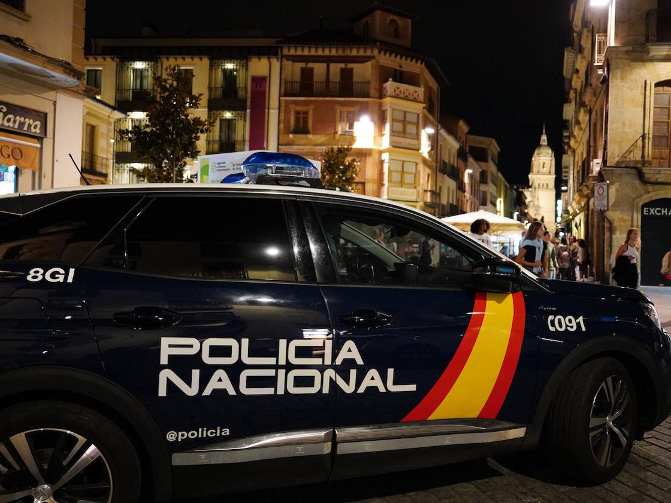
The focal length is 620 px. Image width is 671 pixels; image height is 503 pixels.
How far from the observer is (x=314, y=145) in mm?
42109

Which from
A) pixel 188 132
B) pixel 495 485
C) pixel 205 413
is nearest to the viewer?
pixel 205 413

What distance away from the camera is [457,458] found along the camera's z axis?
3.34 m

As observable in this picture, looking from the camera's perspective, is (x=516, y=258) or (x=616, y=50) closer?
(x=516, y=258)

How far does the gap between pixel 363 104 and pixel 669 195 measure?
898 inches

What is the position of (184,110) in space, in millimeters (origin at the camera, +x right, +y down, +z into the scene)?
(-5211, -4860, 21118)

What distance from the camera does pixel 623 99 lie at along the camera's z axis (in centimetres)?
2414

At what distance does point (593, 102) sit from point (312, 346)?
3301 centimetres

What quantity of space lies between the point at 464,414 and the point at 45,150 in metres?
11.8

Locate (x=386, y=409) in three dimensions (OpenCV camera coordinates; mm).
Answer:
(258, 797, 3109)

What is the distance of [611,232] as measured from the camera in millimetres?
24417

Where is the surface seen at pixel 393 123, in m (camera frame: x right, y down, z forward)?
(4.03, -8.83, 42.53)

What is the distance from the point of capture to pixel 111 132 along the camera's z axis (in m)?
32.8

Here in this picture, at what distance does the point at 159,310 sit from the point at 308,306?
0.70m

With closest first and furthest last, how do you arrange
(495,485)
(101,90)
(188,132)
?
(495,485)
(188,132)
(101,90)

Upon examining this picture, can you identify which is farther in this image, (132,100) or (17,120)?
(132,100)

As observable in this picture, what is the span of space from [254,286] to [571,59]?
47.8m

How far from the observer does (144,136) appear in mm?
20990

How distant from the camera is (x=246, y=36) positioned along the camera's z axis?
43574 millimetres

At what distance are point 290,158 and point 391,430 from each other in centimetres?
724

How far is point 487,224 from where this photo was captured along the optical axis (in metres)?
10.9

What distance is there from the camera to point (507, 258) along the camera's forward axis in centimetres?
365

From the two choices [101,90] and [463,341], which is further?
[101,90]
